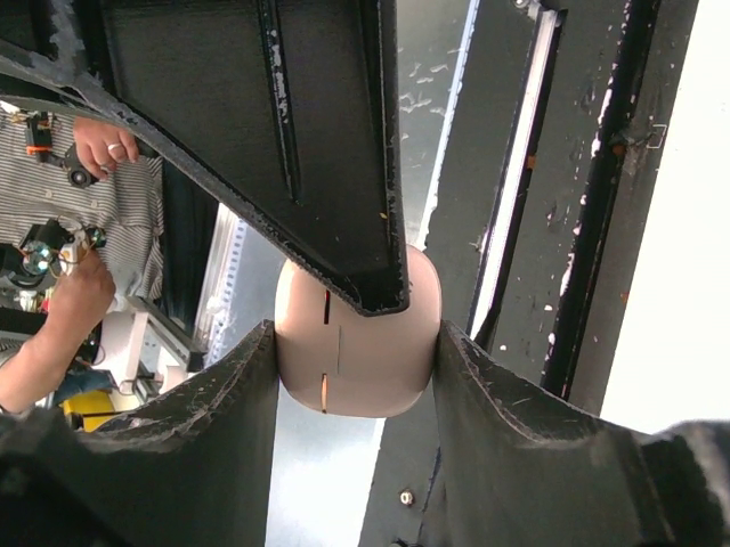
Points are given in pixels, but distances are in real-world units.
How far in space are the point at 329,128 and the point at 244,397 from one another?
5.6cm

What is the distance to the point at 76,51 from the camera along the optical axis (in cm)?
8.3

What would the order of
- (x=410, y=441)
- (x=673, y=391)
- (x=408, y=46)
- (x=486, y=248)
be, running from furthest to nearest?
(x=408, y=46) > (x=410, y=441) > (x=486, y=248) > (x=673, y=391)

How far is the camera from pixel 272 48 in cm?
9.5

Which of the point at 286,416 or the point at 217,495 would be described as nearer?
the point at 217,495

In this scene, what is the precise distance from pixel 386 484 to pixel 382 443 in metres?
0.03

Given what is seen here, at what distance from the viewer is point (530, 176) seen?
31.0 centimetres

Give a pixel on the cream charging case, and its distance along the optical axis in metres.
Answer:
[351, 370], 0.127 metres

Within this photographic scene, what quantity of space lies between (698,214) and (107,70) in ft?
0.82

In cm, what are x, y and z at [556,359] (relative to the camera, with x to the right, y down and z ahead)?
(10.8, 4.9, 27.9)

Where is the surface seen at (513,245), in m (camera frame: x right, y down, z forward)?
(0.094, -0.018, 0.311)

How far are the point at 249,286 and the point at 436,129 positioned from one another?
330 mm

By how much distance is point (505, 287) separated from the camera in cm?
31.2

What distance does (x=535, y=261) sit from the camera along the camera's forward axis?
0.971 ft

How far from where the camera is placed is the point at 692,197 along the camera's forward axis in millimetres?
234

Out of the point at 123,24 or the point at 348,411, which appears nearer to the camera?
the point at 123,24

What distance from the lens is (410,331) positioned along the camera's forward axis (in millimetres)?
125

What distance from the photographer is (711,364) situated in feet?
0.72
